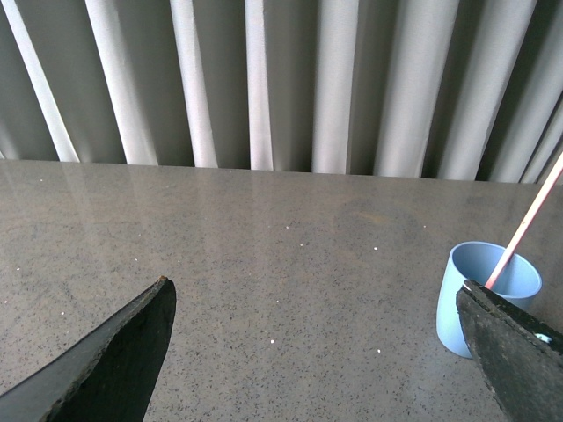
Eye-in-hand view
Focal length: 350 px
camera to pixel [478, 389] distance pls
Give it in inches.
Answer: About 13.1 inches.
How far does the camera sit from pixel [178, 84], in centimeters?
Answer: Pixel [178, 84] sits about 69.9 centimeters away.
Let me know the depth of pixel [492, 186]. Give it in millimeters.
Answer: It's roughly 705 millimeters from the lens.
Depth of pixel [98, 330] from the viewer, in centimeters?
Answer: Around 7.6 centimeters.
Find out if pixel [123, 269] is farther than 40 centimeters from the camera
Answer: yes
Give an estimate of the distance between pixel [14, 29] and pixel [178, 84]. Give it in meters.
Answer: Around 0.283 meters.
